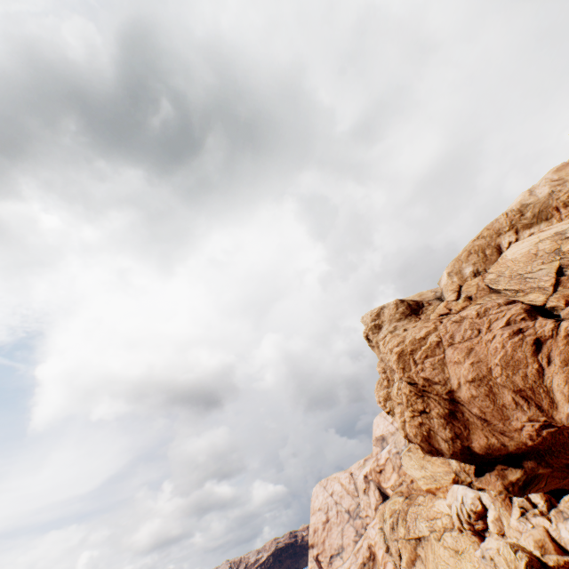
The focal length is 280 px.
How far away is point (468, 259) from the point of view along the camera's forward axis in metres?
35.2

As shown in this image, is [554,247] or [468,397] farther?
[554,247]

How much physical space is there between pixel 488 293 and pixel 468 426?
1413 cm

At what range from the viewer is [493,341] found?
76.1 ft

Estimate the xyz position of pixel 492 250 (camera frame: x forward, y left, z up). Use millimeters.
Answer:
(33219, -24343, 3997)

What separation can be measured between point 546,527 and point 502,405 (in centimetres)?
4193

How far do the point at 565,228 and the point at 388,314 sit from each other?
21426 mm

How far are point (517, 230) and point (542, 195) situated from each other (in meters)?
4.83

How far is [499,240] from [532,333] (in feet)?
51.6

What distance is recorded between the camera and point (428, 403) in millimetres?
27609

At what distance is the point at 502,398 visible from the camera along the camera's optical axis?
2222 centimetres

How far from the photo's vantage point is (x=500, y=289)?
27.0m

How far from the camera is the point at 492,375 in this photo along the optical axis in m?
22.7

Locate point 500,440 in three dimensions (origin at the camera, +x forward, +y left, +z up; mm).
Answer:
(23125, -17597, -12683)

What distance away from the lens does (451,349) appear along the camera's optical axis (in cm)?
2641

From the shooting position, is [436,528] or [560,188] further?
[436,528]

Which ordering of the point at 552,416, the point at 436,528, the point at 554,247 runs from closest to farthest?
the point at 552,416 < the point at 554,247 < the point at 436,528

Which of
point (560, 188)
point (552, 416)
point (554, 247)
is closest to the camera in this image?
point (552, 416)

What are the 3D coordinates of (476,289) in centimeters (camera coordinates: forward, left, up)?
(3297, -2220, -57)

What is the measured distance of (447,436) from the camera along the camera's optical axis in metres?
26.2

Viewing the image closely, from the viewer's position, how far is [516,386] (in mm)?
21469

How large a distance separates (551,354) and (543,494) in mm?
46506

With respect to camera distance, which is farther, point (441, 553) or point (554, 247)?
point (441, 553)
